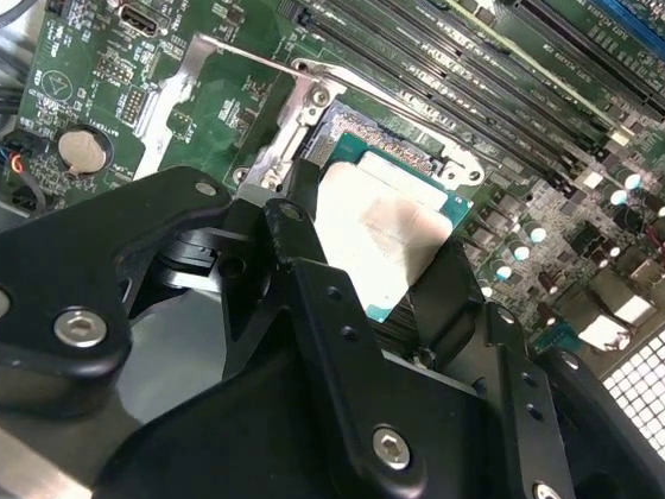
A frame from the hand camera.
The spot at pixel 143,276 has a depth from the camera of 3.7in.
Between the spot at pixel 305,207 and the spot at pixel 339,345, the greater distance from the camera belongs to the spot at pixel 305,207.
The 3D distance between the spot at pixel 339,345 and the spot at pixel 305,207 comes to 2.2in.
Of the pair the spot at pixel 318,405 and the spot at pixel 641,450, the one farther out is the spot at pixel 641,450.
Seen from the camera, the spot at pixel 177,494 lies at a depth of 2.1in.
